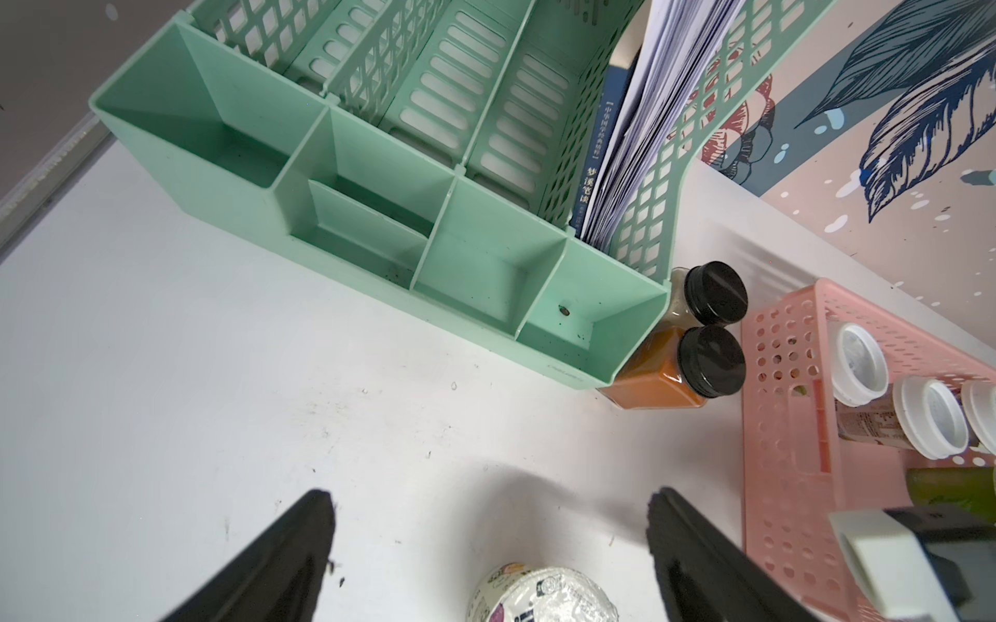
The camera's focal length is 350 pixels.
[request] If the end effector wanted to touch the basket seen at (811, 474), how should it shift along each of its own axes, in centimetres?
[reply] right: 25.2cm, down: 14.9cm and forward: 12.6cm
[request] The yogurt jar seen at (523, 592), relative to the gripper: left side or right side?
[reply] right
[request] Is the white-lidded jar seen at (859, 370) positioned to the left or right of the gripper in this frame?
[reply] right
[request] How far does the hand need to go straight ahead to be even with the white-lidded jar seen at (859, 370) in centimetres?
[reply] around 18.9cm
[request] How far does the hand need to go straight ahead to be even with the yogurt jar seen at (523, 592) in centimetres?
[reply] around 4.2cm
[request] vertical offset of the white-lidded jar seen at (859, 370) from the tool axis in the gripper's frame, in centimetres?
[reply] down: 10.2cm
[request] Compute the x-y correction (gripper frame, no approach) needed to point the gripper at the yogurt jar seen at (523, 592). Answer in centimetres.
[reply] right: 1.8cm and down: 13.2cm
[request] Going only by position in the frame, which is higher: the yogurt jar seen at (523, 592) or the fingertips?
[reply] the fingertips
